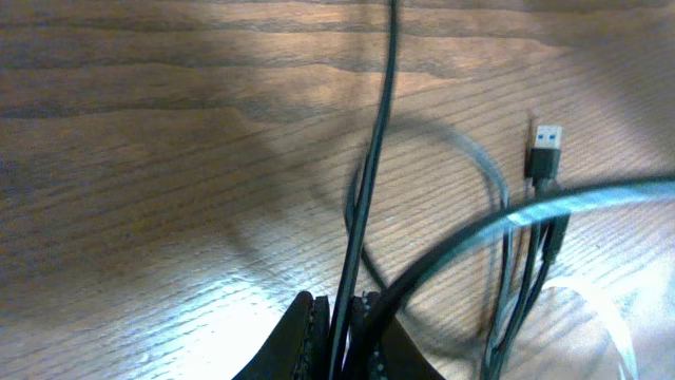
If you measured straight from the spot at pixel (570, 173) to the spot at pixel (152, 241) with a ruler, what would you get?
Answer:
0.234 m
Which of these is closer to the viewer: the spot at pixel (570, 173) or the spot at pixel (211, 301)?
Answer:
the spot at pixel (211, 301)
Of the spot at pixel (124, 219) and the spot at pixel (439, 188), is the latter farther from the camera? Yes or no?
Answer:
yes
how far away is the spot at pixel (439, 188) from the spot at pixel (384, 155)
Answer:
0.036 m
